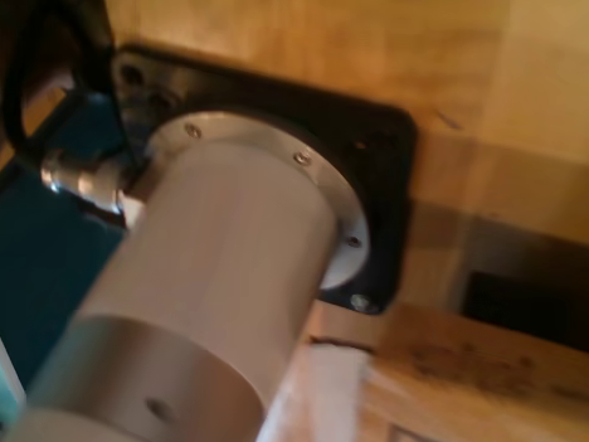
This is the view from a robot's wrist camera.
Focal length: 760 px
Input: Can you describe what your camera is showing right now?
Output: I see a grey metal cylinder with a screwed-on flange, fixed to a black plate on a wooden surface, with a cable connector at its side.
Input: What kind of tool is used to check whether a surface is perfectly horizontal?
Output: A spirit level
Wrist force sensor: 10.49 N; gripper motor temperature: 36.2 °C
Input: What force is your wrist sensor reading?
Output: My wrist sensor is reading 10.49 N.
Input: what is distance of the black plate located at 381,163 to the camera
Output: approx. 0.351 meters
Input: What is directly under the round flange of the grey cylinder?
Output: A black plate
